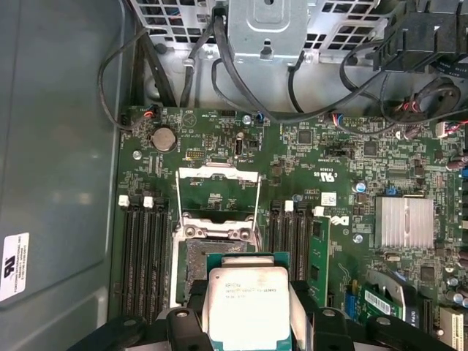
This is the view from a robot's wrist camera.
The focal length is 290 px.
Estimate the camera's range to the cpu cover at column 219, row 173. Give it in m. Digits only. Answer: 0.252
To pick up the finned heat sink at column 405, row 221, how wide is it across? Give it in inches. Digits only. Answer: 1.8
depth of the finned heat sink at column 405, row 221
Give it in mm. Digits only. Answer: 240
